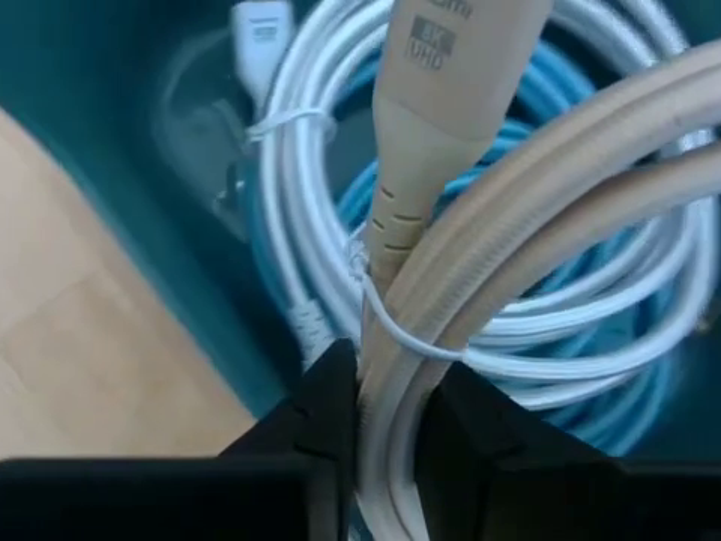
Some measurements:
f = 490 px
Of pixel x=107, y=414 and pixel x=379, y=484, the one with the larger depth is pixel x=107, y=414.
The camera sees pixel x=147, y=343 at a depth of 179 millimeters.
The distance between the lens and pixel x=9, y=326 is 168 millimeters.
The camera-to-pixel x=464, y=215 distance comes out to 71 millimeters.
